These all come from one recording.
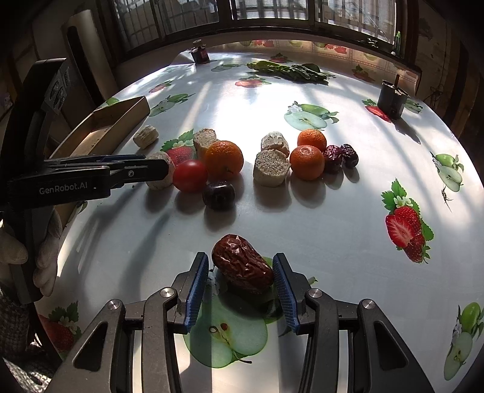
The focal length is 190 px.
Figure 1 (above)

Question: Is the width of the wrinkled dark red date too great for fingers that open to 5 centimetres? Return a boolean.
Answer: false

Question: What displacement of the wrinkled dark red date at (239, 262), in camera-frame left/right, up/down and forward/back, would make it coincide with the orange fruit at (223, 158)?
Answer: left: 1.3 centimetres / up: 7.5 centimetres / forward: 4.3 centimetres

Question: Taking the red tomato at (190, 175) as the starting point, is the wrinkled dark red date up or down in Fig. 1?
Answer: down

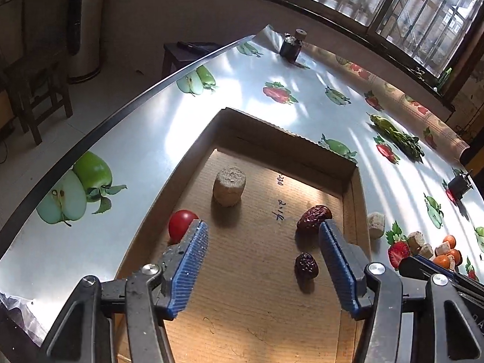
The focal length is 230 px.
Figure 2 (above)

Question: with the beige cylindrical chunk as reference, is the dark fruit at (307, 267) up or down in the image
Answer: down

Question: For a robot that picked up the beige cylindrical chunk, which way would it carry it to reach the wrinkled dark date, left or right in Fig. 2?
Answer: right

